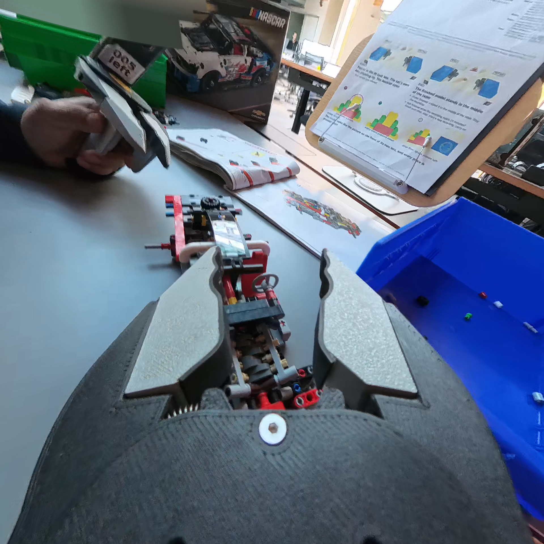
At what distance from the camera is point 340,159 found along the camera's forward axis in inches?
18.57

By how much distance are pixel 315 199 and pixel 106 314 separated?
1.227ft

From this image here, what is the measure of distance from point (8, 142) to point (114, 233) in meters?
0.17

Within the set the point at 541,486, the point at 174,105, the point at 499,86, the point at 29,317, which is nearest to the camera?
the point at 541,486

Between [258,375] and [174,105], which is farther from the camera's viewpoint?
[174,105]

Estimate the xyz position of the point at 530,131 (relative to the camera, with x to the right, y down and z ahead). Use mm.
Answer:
(1300, -705, 1149)

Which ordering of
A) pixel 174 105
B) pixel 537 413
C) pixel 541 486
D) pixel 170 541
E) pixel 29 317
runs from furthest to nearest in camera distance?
pixel 174 105 → pixel 537 413 → pixel 29 317 → pixel 541 486 → pixel 170 541

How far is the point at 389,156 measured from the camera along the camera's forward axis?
16.92 inches

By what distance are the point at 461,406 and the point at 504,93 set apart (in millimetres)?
534

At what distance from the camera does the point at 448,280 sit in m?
0.36

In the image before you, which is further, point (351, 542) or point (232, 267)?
point (232, 267)

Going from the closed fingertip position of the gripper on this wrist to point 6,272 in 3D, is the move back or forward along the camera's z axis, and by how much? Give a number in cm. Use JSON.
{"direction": "forward", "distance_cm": 3.8}

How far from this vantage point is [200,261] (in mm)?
117

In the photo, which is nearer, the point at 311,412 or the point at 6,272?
the point at 311,412

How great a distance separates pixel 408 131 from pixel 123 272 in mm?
512

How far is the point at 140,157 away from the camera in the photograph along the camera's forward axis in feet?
0.91

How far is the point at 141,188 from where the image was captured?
1.069ft

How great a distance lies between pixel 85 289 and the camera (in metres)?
0.20

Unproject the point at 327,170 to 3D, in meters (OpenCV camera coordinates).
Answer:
(0.140, -0.257, 0.581)

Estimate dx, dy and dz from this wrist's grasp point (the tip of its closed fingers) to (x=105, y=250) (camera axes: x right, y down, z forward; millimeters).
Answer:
(-170, -8, 81)

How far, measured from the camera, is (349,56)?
47.9cm

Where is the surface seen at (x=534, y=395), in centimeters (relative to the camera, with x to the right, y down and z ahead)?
(26.7, 12.6, 23.2)

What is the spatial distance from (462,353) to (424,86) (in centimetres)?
45.5

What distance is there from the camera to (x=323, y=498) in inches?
1.59

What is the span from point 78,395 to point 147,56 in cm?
38.5

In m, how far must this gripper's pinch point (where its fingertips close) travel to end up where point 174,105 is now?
0.74

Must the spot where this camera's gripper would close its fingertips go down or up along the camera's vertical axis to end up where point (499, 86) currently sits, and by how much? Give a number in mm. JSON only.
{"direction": "up", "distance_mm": 278}
